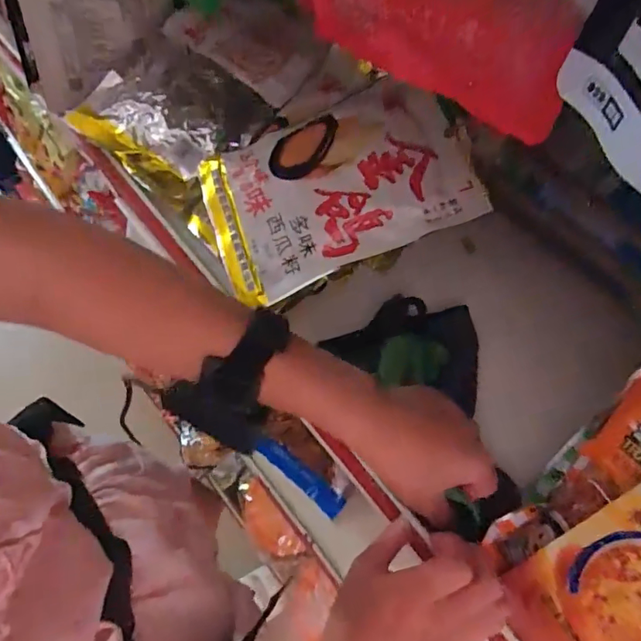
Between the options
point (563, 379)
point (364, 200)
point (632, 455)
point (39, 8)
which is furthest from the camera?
point (39, 8)

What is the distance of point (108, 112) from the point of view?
53.5 cm

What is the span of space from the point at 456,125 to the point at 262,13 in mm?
265

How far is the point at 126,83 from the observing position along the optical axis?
21.28 inches

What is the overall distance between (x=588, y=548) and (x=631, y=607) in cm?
3.6

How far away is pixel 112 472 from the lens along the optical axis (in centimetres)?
39.7

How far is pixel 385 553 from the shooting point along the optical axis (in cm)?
36.2

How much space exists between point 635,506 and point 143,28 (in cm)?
66.9

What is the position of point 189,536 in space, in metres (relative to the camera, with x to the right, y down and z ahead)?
(-0.106, 0.173, 0.402)

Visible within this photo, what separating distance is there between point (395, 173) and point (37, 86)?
0.416 metres

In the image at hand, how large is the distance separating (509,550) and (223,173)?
40.3 centimetres

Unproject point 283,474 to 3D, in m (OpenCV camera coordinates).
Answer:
(-0.052, 0.217, 0.703)

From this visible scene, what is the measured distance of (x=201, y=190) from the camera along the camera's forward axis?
1.617 feet

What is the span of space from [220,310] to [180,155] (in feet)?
0.944

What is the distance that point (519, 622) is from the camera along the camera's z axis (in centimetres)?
34.3

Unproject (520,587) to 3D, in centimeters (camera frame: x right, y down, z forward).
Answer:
(13.8, 18.5, 34.6)

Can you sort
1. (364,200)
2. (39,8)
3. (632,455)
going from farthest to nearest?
(39,8), (364,200), (632,455)

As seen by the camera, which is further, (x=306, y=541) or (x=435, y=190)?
(x=306, y=541)

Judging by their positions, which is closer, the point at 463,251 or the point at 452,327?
the point at 452,327

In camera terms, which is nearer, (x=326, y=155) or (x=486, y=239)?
(x=326, y=155)

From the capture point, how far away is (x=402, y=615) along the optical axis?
0.317m

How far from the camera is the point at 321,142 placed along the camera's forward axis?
462mm

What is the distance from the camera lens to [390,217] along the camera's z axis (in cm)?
43.0
